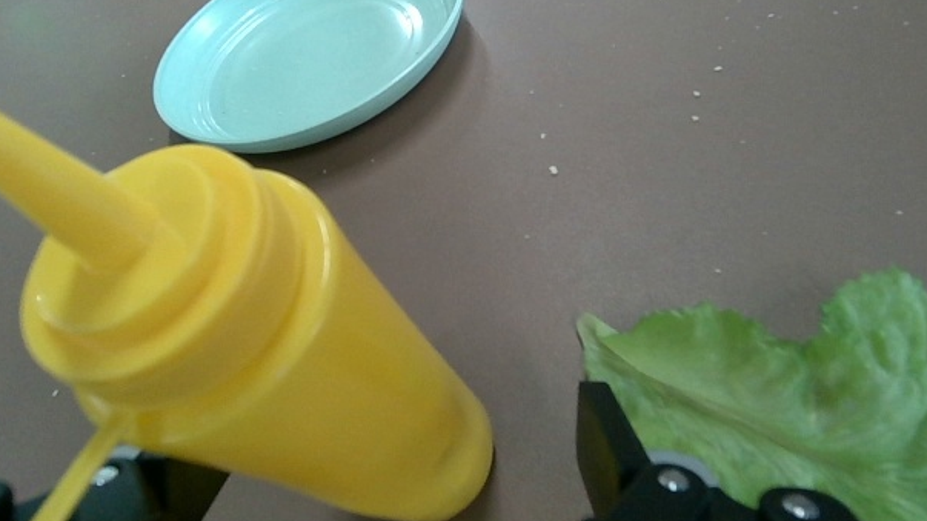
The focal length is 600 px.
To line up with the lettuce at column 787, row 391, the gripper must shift right.
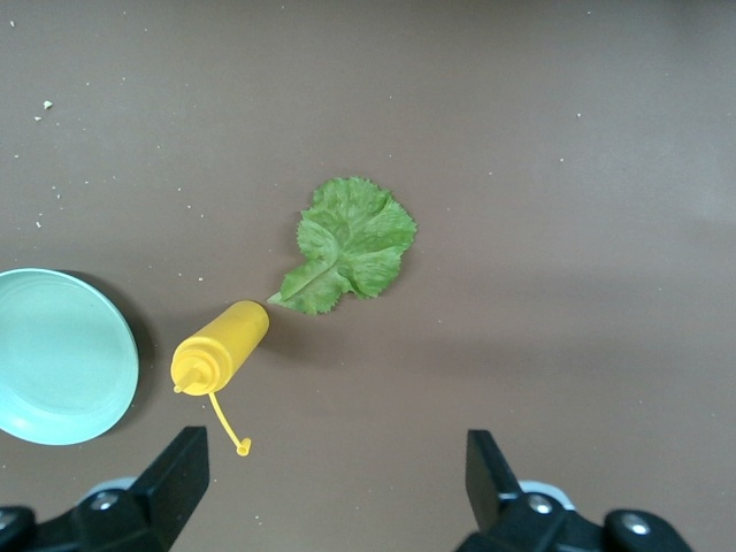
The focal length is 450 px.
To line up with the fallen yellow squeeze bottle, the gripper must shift left.
